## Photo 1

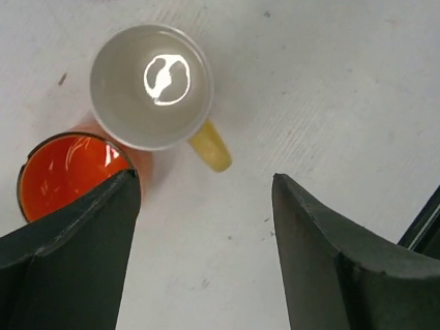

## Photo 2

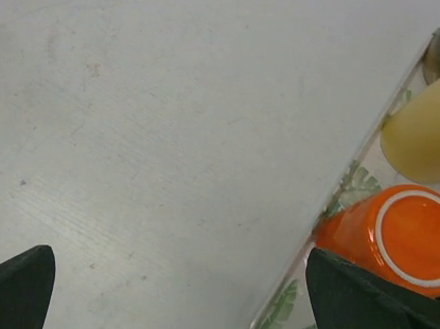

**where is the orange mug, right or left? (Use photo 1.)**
Left

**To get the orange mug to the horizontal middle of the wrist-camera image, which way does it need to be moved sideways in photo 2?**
Left

